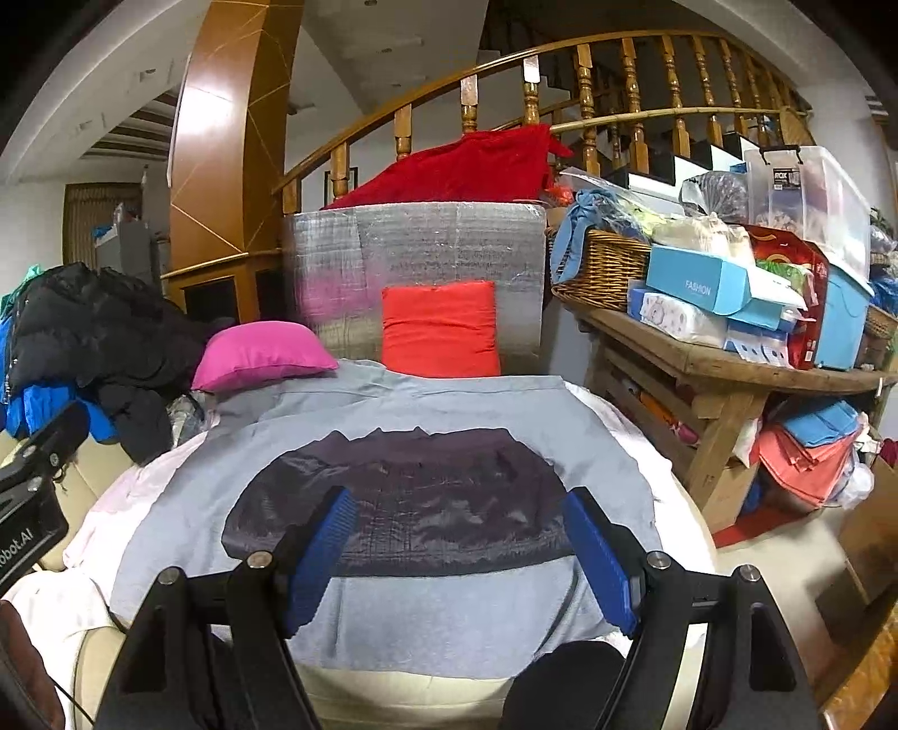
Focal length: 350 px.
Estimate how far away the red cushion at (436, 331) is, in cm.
124.4
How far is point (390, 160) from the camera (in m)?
3.42
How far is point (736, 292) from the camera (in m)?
0.48
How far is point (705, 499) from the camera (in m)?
0.73
